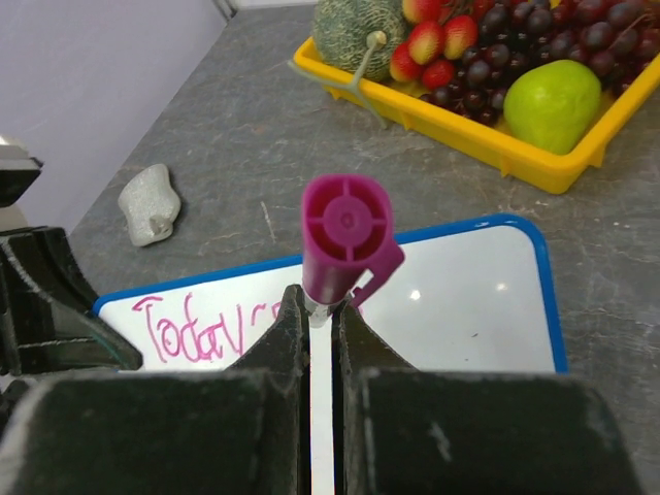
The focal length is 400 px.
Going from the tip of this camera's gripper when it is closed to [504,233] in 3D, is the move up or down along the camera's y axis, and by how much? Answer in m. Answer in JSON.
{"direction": "up", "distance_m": 0.026}

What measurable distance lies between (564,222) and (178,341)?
321mm

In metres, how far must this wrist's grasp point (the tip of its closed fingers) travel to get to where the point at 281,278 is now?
0.100

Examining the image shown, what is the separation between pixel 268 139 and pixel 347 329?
49.1cm

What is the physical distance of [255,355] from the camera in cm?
8.7

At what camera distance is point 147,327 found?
28.0cm

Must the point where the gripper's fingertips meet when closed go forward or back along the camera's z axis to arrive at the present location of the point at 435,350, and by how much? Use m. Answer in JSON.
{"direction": "forward", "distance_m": 0.065}

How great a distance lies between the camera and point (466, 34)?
15.64 inches

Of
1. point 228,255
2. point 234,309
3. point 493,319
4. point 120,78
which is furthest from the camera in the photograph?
point 120,78

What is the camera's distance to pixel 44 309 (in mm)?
278

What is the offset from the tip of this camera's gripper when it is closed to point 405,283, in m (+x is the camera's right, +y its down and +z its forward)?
(0.044, 0.001, 0.069)

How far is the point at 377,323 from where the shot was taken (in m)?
0.226

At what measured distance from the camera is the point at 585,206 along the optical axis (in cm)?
33.7

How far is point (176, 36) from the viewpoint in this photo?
0.776 m

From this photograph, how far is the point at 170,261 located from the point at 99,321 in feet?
0.798

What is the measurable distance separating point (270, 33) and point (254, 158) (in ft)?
0.931

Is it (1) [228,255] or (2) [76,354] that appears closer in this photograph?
(2) [76,354]

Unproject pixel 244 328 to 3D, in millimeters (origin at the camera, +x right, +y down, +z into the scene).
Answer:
(-53, 51, 258)

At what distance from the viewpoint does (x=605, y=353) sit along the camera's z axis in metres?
0.285

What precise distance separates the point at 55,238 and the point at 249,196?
0.825ft

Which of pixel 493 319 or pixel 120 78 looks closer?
pixel 493 319

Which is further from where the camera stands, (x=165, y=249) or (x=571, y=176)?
(x=165, y=249)

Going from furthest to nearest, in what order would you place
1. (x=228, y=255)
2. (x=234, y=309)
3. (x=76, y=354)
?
(x=228, y=255) > (x=76, y=354) > (x=234, y=309)

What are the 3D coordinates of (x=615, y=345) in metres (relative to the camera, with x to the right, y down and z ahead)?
(0.205, 0.070, 0.284)

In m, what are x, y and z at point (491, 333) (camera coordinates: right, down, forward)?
(0.083, 0.043, 0.204)

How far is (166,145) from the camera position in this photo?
659 mm

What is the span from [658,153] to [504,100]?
13.3cm
